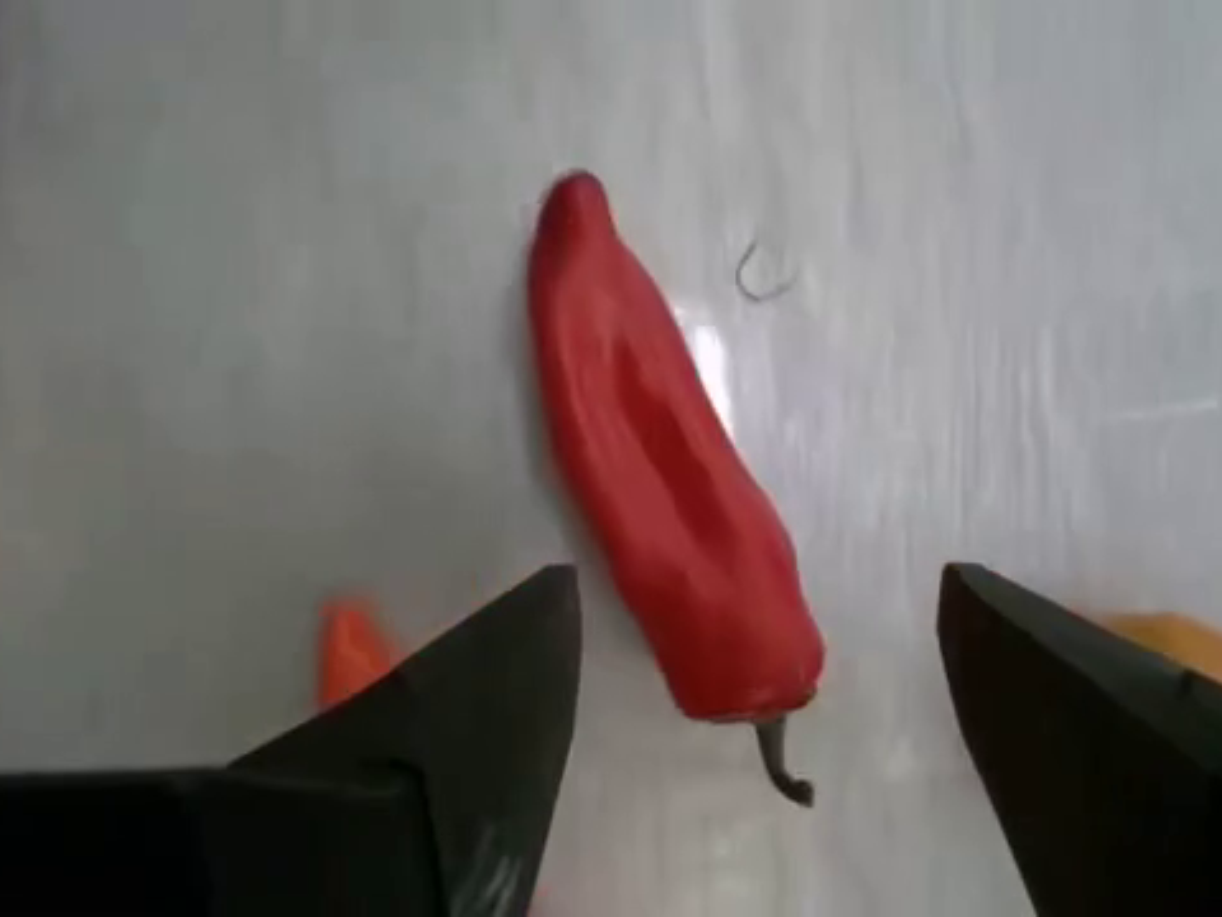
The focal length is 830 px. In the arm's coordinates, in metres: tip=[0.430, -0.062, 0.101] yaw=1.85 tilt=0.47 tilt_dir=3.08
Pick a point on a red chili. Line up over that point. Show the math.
Red chili: at (688, 531)
Where the gripper would land: (670, 571)
Error right in the image ≈ 0.005 m
Error up in the image ≈ 0.009 m
Image right, in the arm's axes = (cos(yaw), sin(yaw)) = (cos(1.85), sin(1.85)) = (-0.276, 0.961)
Image up, in the arm's axes = (-sin(yaw), cos(yaw)) = (-0.961, -0.276)
Move = error right × image right + error up × image up = 0.005 × (-0.276, 0.961) + 0.009 × (-0.961, -0.276) = (-0.010, 0.002) m
New position = tip + move = (0.430, -0.062) + (-0.010, 0.002) = (0.420, -0.060) m
Distance to move = √((-0.010)² + 0.002²) = 0.010 m
Lined up to begin with (within 0.02 m)? 0.010 < 0.02, so yes
